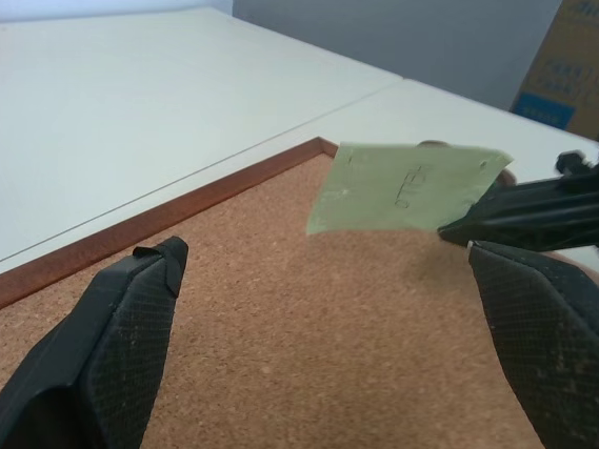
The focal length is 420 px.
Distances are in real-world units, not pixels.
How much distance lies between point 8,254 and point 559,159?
27.2 cm

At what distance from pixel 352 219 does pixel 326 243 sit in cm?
4.5

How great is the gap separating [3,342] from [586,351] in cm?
17.9

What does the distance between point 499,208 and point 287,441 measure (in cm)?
12.7

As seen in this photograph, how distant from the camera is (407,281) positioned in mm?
219

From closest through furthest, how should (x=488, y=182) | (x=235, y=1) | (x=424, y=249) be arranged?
(x=488, y=182)
(x=424, y=249)
(x=235, y=1)

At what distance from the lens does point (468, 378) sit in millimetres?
177

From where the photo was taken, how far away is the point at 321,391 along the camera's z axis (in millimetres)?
160

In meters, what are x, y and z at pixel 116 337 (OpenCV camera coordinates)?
(-0.029, 0.018, 0.065)

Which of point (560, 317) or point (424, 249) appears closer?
point (560, 317)

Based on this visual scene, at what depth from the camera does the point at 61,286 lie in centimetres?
17.7

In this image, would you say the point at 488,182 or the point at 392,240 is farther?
the point at 392,240

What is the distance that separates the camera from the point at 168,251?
9.4 cm

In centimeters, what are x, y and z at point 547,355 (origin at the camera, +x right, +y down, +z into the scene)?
(4.3, 2.3, 7.2)

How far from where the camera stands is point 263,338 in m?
0.17

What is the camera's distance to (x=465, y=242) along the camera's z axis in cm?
18.8

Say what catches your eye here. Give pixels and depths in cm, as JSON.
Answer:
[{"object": "note", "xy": [410, 185], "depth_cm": 17.7}]

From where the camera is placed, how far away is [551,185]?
179 mm
